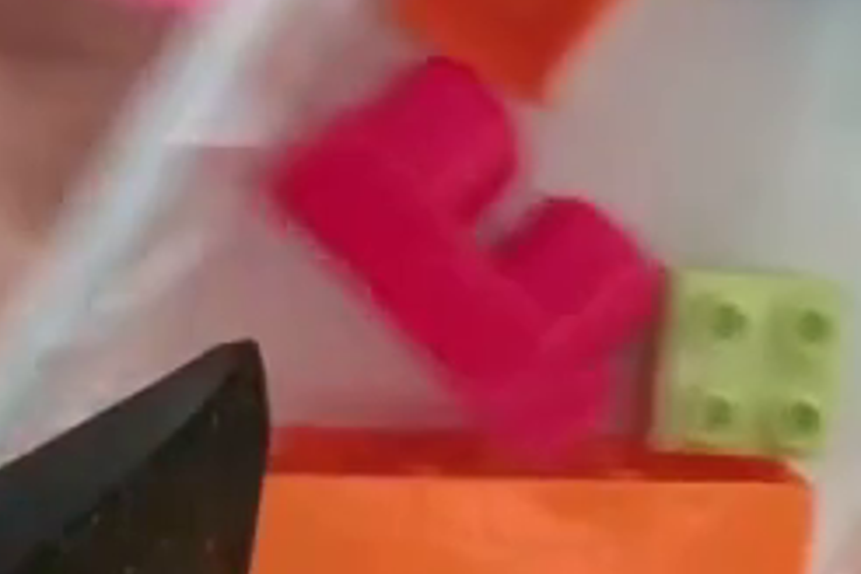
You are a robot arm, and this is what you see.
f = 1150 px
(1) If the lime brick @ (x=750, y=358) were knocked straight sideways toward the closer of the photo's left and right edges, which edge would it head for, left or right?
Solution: Right.
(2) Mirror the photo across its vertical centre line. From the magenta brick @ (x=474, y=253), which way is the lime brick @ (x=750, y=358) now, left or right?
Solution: Left.
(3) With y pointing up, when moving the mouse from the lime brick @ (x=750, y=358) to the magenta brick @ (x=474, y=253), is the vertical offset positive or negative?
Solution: Positive.
